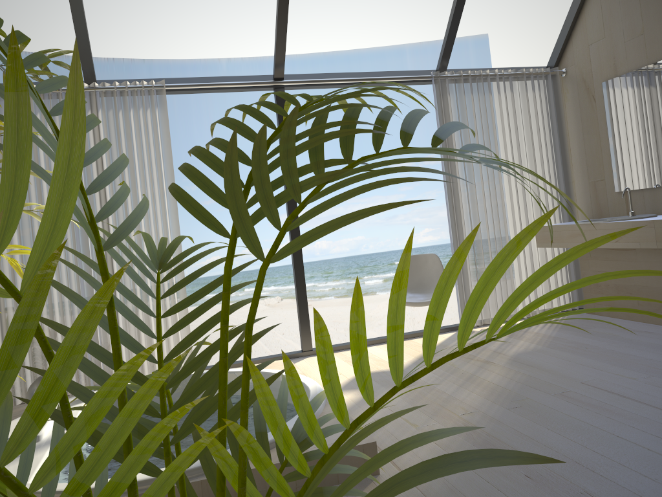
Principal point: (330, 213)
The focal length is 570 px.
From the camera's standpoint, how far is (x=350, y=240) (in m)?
14.9

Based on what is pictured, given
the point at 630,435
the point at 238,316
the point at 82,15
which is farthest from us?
the point at 238,316

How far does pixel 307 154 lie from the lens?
14.8 metres

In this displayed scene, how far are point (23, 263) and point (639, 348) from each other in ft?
12.9

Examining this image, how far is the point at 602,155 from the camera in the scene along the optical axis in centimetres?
462

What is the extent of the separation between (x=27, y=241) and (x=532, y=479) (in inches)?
130

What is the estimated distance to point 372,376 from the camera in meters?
3.55

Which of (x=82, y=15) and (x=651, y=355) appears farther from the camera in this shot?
(x=82, y=15)

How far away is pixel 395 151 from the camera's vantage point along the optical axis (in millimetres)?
638

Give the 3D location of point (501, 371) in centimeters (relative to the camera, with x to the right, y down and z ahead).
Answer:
(100, 92, 336)

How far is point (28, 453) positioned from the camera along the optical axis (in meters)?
0.60

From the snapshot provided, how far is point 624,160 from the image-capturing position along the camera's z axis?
4.38 meters

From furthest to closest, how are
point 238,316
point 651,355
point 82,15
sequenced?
1. point 238,316
2. point 82,15
3. point 651,355

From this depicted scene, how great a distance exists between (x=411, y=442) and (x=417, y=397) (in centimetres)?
270

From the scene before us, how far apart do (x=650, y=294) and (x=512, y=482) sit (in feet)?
8.99

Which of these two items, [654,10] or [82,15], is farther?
[654,10]

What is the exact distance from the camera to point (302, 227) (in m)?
14.8

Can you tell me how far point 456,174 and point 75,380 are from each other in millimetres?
3168

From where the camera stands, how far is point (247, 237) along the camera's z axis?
59 cm

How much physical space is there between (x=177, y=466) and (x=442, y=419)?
7.98ft

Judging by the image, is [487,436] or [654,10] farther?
[654,10]

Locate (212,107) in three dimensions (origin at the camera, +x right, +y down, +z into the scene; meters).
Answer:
(-2.99, -2.70, 14.43)

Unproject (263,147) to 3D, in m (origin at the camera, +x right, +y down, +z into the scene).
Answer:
(-0.08, -0.08, 0.66)
